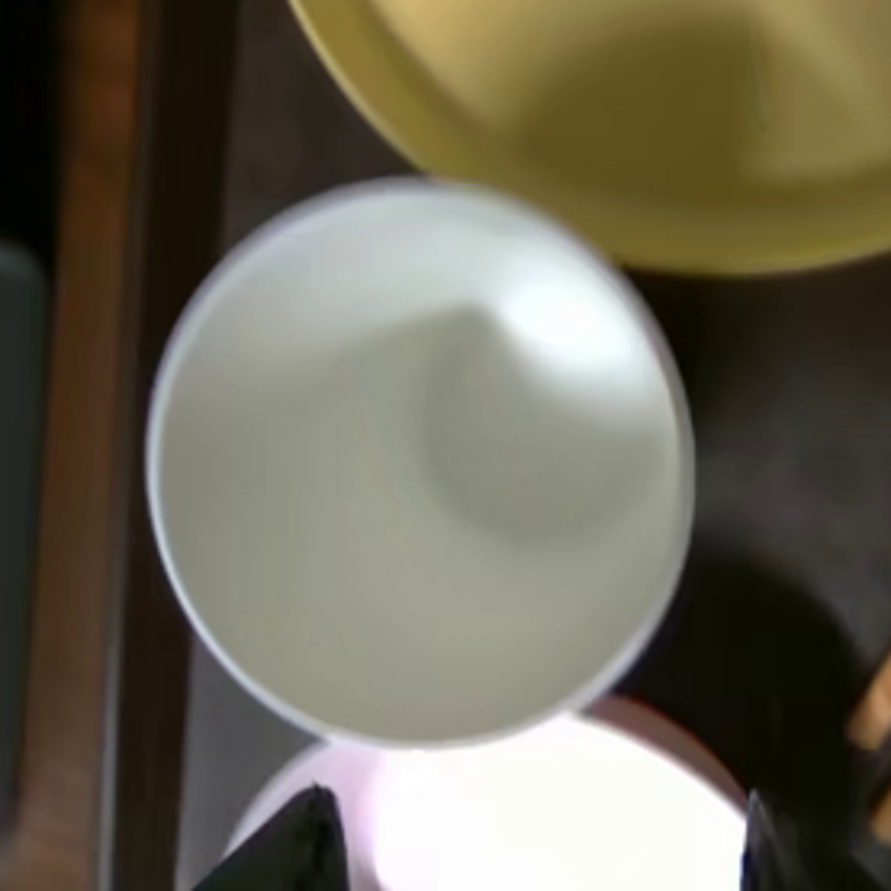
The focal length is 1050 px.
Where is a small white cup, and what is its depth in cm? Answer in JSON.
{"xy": [422, 419], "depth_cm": 21.4}
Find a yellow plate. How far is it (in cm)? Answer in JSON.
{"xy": [767, 98], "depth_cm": 19.8}
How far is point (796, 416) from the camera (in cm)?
20.7
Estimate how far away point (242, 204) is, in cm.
22.6
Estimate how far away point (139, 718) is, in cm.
25.0
